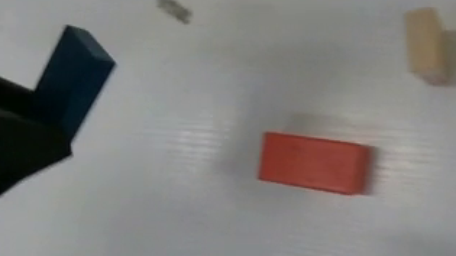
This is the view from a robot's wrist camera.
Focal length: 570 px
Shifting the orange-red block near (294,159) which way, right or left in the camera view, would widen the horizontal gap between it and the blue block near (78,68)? right
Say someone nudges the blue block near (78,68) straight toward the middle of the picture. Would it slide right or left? right
